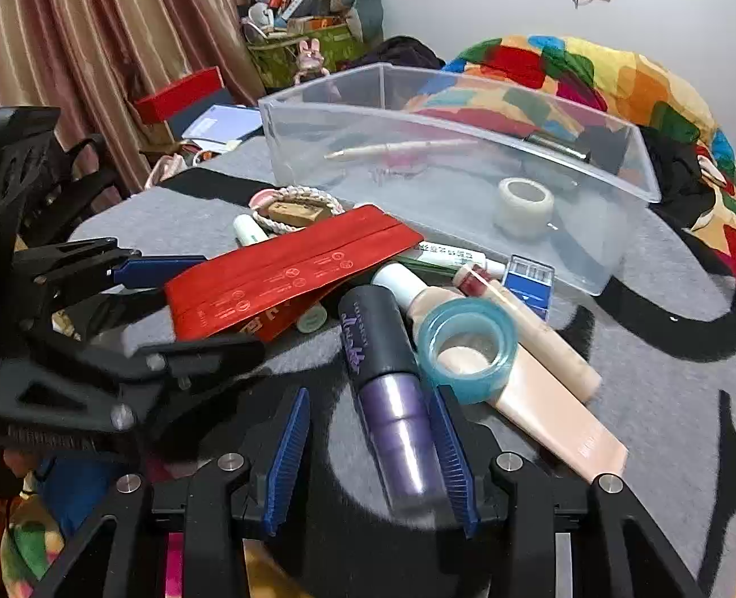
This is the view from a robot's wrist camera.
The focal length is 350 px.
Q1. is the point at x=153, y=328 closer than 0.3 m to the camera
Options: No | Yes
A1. Yes

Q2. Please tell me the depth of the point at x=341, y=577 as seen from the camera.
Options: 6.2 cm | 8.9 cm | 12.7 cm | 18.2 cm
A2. 8.9 cm

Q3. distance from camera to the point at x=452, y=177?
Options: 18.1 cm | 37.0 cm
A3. 18.1 cm

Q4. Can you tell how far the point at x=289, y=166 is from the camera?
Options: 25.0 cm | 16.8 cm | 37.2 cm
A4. 25.0 cm

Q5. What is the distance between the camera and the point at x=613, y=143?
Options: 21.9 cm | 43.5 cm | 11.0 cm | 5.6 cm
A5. 21.9 cm

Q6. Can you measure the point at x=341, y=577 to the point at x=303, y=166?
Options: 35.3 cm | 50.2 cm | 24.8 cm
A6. 24.8 cm

